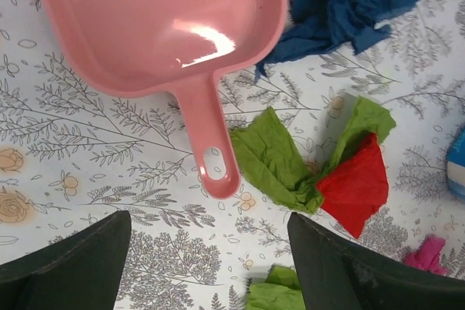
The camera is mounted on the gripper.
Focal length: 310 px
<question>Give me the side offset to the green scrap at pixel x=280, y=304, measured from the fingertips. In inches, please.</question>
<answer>2.8 inches right</answer>
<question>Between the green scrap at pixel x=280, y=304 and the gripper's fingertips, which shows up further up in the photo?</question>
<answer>The gripper's fingertips</answer>
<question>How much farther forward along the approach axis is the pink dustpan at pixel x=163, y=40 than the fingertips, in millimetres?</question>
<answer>Around 124 millimetres</answer>
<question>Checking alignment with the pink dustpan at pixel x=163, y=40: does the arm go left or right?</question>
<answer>Left</answer>
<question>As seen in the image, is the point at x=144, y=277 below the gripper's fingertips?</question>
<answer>Yes</answer>
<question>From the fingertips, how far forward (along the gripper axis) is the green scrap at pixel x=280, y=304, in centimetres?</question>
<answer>Around 2.0 centimetres</answer>
